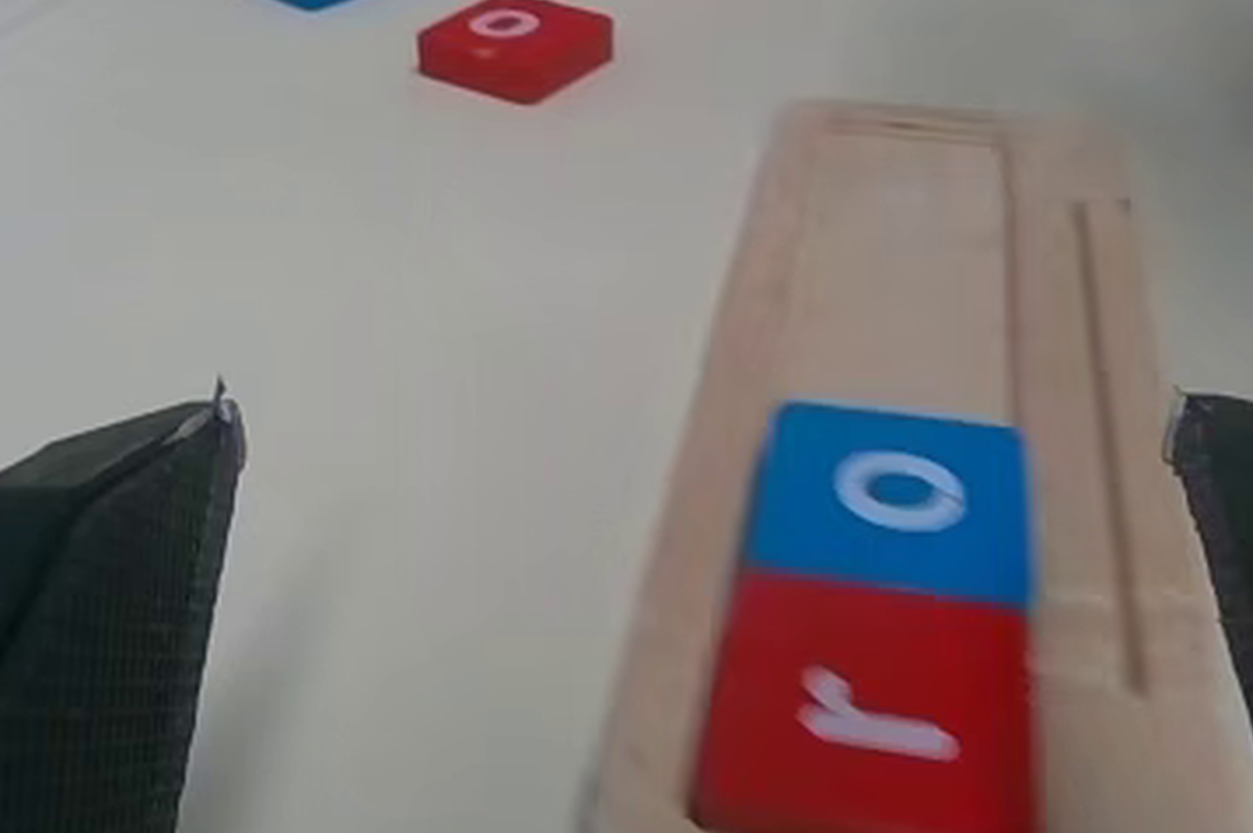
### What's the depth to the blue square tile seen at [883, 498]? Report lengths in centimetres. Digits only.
16.0

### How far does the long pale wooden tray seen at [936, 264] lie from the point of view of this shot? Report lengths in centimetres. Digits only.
21.5

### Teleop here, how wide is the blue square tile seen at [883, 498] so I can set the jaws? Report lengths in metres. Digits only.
0.031

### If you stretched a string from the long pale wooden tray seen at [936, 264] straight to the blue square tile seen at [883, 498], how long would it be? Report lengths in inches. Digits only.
2.6

